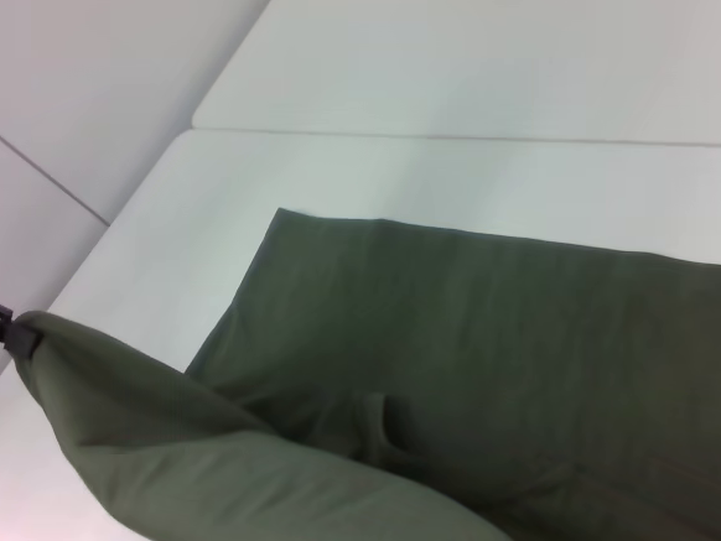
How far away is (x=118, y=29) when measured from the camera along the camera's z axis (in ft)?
3.027

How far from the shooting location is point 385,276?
593 millimetres

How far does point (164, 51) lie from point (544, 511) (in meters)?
0.780

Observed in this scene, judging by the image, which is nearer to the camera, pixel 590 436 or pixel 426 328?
pixel 590 436

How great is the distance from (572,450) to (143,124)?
0.735m

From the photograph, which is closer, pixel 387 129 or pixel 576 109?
pixel 576 109

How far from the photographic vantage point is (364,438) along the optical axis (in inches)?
20.07

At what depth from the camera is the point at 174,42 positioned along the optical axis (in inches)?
38.50

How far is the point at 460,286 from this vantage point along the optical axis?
21.39 inches

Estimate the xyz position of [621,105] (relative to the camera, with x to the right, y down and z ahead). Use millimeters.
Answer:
(192, -121, 560)

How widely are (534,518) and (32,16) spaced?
0.761m

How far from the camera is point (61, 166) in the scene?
2.969 feet

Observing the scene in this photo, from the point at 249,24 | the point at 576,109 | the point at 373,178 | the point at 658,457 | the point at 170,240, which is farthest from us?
the point at 249,24

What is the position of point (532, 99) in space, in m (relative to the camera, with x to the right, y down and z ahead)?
(0.141, -0.140, 0.621)

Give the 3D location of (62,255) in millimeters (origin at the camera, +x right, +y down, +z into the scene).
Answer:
(-366, -18, 927)

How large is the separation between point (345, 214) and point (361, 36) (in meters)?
0.274

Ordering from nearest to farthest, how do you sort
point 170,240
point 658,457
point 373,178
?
1. point 658,457
2. point 373,178
3. point 170,240

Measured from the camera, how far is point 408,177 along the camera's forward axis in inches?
25.76

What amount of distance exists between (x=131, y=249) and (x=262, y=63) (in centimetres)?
28.8

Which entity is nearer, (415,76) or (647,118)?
(647,118)

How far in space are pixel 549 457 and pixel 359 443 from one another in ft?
0.444

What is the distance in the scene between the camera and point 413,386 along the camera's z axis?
1.683ft

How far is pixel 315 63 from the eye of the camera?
2.869 feet
